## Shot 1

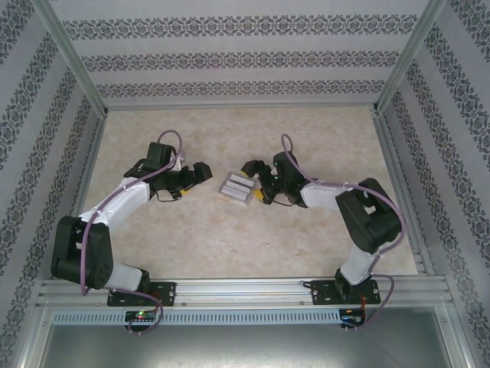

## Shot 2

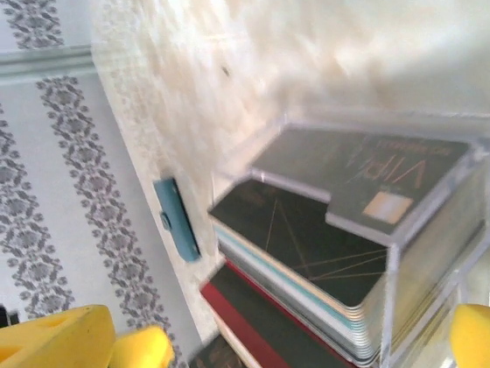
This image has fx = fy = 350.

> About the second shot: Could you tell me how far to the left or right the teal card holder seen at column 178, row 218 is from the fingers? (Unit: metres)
Left by 0.119 m
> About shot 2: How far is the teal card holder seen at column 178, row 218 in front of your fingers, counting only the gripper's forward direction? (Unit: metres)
Approx. 0.281 m
